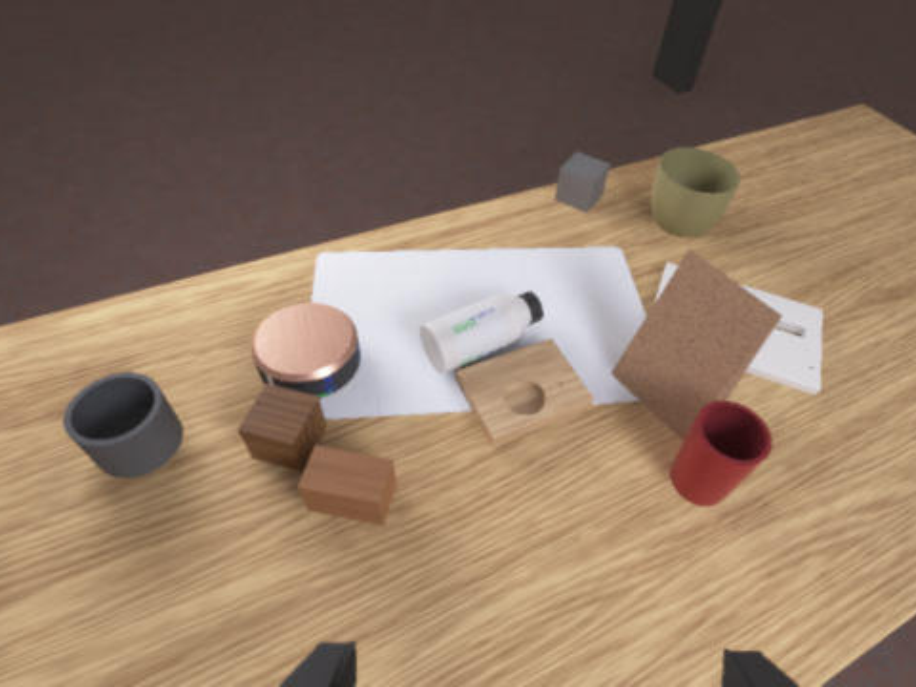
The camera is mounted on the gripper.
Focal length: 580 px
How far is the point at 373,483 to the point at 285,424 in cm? 8 cm.
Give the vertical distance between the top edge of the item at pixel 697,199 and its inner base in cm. 7 cm.
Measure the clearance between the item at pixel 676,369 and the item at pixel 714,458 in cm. 1 cm.
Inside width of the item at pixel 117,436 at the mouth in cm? 5 cm.
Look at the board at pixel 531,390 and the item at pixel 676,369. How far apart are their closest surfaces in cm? 4 cm.
